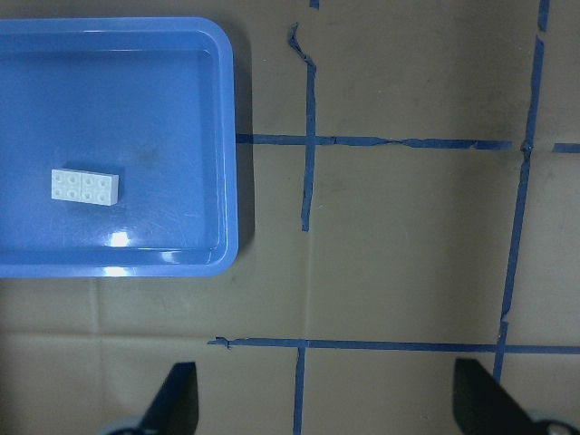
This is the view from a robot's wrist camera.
* **vertical TCP jog to the block at pixel x=79, y=186 in wrist frame:** Up: 6.5 cm.
* **lateral correction for the block at pixel x=79, y=186:** Left.
* **the block at pixel x=79, y=186 approach depth from the jaw tips:** 29.8 cm.
